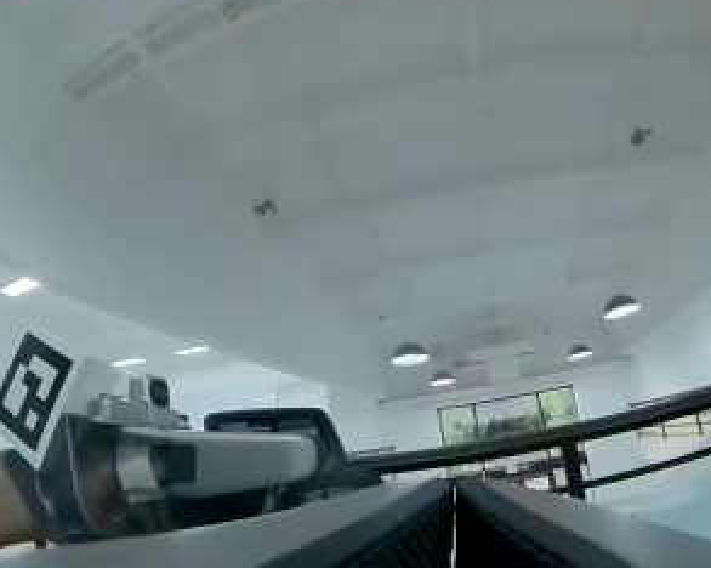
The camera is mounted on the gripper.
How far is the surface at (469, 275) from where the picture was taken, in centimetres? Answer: Depth: 558.2 centimetres.
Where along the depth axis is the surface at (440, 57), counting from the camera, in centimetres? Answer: It's about 252.9 centimetres away.
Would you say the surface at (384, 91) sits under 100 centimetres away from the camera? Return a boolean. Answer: false
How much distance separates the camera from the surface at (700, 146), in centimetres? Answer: Looks like 291.0 centimetres.
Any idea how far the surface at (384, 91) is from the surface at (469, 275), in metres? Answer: Close to 3.472 metres.
